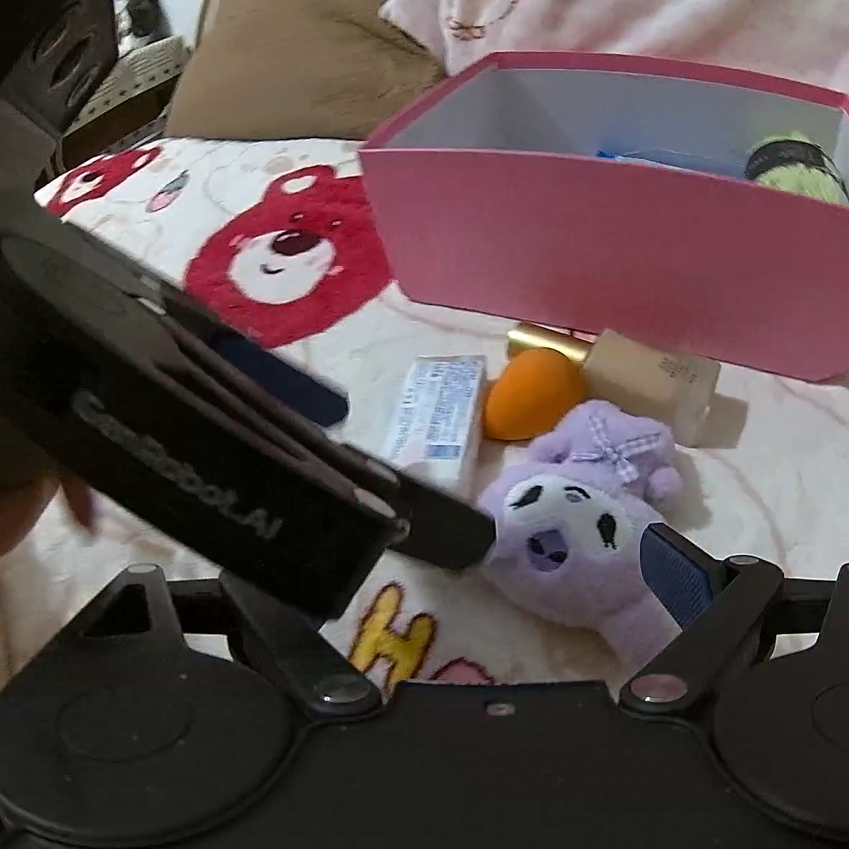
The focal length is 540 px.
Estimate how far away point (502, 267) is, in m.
0.29
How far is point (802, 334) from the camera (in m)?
0.24
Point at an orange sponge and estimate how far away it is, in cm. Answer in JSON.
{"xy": [540, 386], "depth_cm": 24.5}
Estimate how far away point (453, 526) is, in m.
0.13
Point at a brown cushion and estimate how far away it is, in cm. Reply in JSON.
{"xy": [300, 55], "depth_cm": 51.4}
